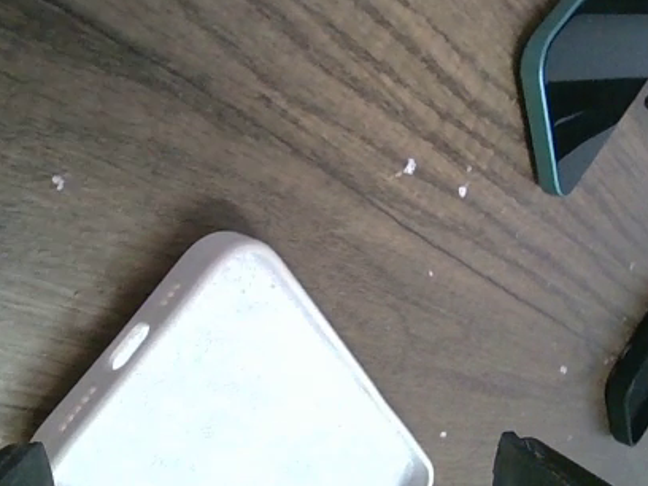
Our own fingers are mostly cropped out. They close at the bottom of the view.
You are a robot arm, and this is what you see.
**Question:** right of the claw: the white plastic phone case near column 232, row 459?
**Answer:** nope

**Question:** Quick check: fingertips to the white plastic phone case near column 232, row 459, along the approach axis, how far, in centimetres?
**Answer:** about 5.7 cm

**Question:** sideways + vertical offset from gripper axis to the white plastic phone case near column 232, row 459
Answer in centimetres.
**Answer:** 1.0 cm left, 5.1 cm down

